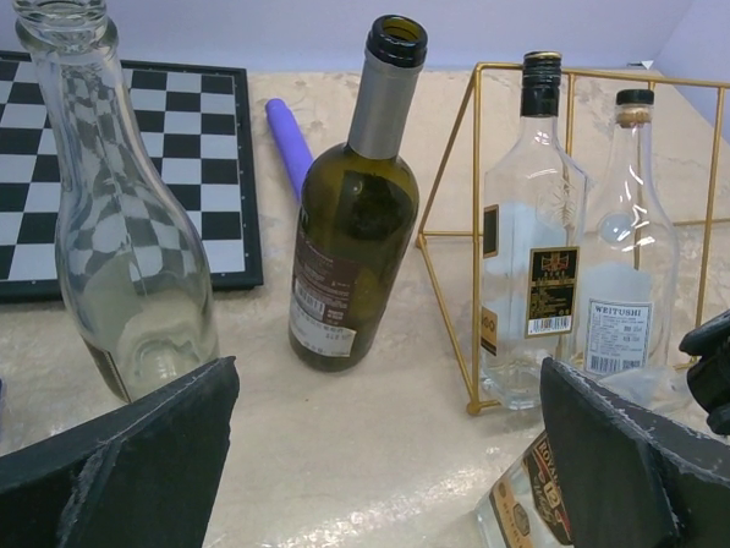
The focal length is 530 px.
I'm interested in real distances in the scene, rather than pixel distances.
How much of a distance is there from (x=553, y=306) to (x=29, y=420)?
0.393m

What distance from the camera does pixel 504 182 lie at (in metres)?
0.393

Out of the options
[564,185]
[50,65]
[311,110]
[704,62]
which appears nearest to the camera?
[50,65]

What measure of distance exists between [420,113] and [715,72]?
0.542m

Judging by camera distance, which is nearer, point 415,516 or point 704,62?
point 415,516

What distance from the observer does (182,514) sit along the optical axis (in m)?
0.113

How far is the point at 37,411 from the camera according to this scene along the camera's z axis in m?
0.399

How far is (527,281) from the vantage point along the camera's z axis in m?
0.389

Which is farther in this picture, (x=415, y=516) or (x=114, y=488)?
(x=415, y=516)

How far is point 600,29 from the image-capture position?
82.5cm

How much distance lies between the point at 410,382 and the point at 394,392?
0.69 inches

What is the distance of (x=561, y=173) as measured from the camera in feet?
1.257

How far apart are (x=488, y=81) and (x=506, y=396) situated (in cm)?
52.3

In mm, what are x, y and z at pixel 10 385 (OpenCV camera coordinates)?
(-258, 82, 407)

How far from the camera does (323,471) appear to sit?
0.403 metres

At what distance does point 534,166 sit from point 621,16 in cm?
62.2

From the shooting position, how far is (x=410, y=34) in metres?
0.246

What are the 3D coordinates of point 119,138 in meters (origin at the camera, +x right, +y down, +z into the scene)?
(-0.106, -0.059, 0.240)

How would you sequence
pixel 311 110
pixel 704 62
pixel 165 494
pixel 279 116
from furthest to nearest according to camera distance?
pixel 704 62 → pixel 311 110 → pixel 279 116 → pixel 165 494

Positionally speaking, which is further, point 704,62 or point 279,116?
point 704,62

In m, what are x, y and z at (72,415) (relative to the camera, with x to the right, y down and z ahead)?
(-0.212, 0.103, 0.401)

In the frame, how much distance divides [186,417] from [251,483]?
304 millimetres

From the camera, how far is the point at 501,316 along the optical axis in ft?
1.341
